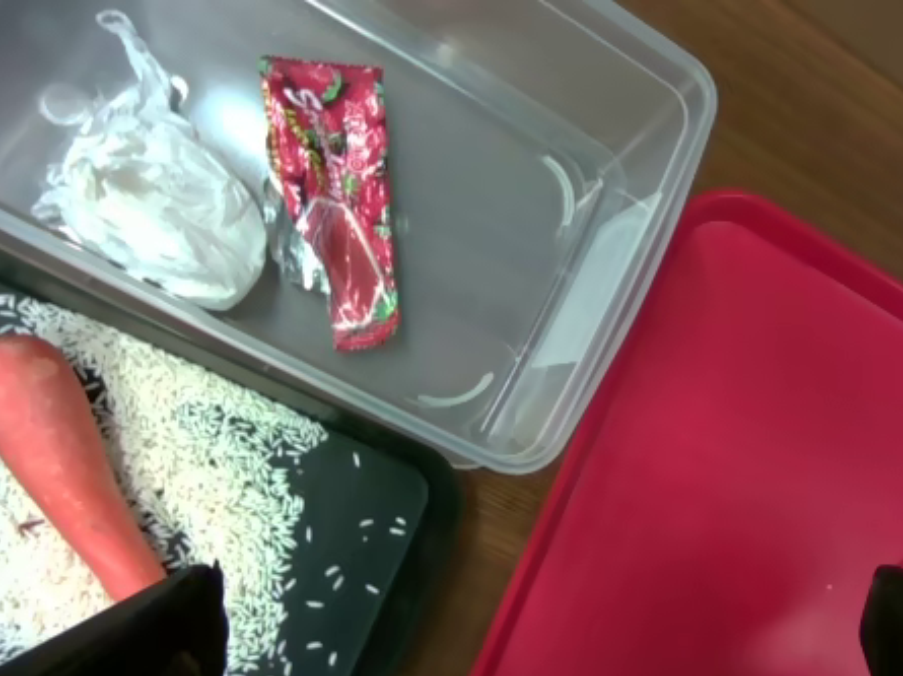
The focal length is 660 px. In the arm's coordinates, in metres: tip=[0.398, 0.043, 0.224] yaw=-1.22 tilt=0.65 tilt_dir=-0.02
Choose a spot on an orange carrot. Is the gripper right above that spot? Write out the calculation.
Orange carrot: at (63, 457)
Where the gripper would land: (419, 501)
Offset right in the picture ≈ -0.140 m
Offset up in the picture ≈ 0.019 m
Picture right, in the arm's axes = (cos(yaw), sin(yaw)) = (cos(-1.22), sin(-1.22)) = (0.344, -0.939)
Picture up, in the arm's axes = (-sin(yaw), cos(yaw)) = (0.939, 0.344)
Move = offset right × picture right + offset up × picture up = -0.140 × (0.344, -0.939) + 0.019 × (0.939, 0.344) = (-0.030, 0.138) m
Target = tip + move = (0.398, 0.043) + (-0.030, 0.138) = (0.368, 0.181) m
Distance to move = √((-0.030)² + 0.138²) = 0.141 m
Lined up (within 0.02 m)? 0.141 ≥ 0.02, so no
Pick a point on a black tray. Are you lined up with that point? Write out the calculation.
Black tray: at (356, 516)
Where the gripper would land: (419, 501)
Offset right in the picture ≈ -0.029 m
Offset up in the picture ≈ -0.006 m
Picture right, in the arm's axes = (cos(yaw), sin(yaw)) = (cos(-1.22), sin(-1.22)) = (0.344, -0.939)
Picture up, in the arm's axes = (-sin(yaw), cos(yaw)) = (0.939, 0.344)
Move = offset right × picture right + offset up × picture up = -0.029 × (0.344, -0.939) + (-0.006) × (0.939, 0.344) = (-0.016, 0.025) m
Target = tip + move = (0.398, 0.043) + (-0.016, 0.025) = (0.382, 0.068) m
Distance to move = √((-0.016)² + 0.025²) = 0.030 m
Lined up (within 0.02 m)? 0.030 ≥ 0.02, so no
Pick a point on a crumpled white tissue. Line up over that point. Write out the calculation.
Crumpled white tissue: at (155, 193)
Where the gripper would land: (419, 501)
Offset right in the picture ≈ -0.113 m
Offset up in the picture ≈ 0.123 m
Picture right, in the arm's axes = (cos(yaw), sin(yaw)) = (cos(-1.22), sin(-1.22)) = (0.344, -0.939)
Picture up, in the arm's axes = (-sin(yaw), cos(yaw)) = (0.939, 0.344)
Move = offset right × picture right + offset up × picture up = -0.113 × (0.344, -0.939) + 0.123 × (0.939, 0.344) = (0.077, 0.148) m
Target = tip + move = (0.398, 0.043) + (0.077, 0.148) = (0.475, 0.191) m
Distance to move = √(0.077² + 0.148²) = 0.167 m
Lined up before moving (within 0.02 m)? 0.167 ≥ 0.02, so no
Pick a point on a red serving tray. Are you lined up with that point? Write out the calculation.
Red serving tray: at (772, 447)
Where the gripper would land: (419, 501)
Offset right in the picture ≈ 0.196 m
Offset up in the picture ≈ 0.028 m
Picture right, in the arm's axes = (cos(yaw), sin(yaw)) = (cos(-1.22), sin(-1.22)) = (0.344, -0.939)
Picture up, in the arm's axes = (-sin(yaw), cos(yaw)) = (0.939, 0.344)
Move = offset right × picture right + offset up × picture up = 0.196 × (0.344, -0.939) + 0.028 × (0.939, 0.344) = (0.094, -0.174) m
Target = tip + move = (0.398, 0.043) + (0.094, -0.174) = (0.492, -0.131) m
Distance to move = √(0.094² + (-0.174)²) = 0.198 m
Lined up (within 0.02 m)? 0.198 ≥ 0.02, so no
